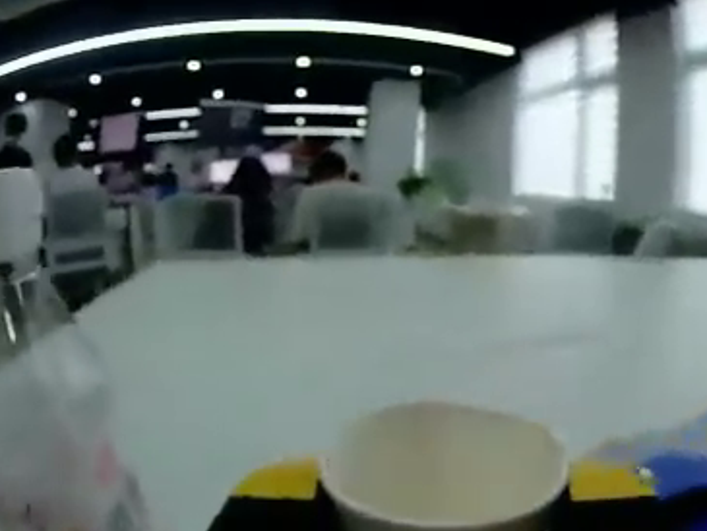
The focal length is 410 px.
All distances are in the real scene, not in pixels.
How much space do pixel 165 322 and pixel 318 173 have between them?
192.9 centimetres

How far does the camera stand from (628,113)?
2563mm

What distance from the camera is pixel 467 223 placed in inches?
132.30

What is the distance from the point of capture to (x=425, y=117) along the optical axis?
19.376 feet

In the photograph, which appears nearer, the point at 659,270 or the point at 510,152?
the point at 659,270

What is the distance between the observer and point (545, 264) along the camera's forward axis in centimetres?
96.1

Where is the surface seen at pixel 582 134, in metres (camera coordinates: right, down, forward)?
(1.995, -1.225, 3.154)

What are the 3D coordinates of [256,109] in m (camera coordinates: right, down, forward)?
(-0.844, -1.279, 3.189)

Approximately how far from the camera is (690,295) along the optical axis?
639mm

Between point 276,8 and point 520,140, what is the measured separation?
3.012 metres

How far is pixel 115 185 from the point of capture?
296.2 cm

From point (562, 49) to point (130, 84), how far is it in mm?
5359

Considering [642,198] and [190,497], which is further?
[642,198]

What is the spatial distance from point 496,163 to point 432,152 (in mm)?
1449

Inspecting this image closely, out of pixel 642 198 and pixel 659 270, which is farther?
pixel 642 198

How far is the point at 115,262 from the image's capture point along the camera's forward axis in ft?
8.181

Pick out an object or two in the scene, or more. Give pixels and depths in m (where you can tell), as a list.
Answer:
- clear plastic bottle [39, 438]
- white table [382, 328]: 0.496 m

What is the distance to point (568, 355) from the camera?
1.280 ft
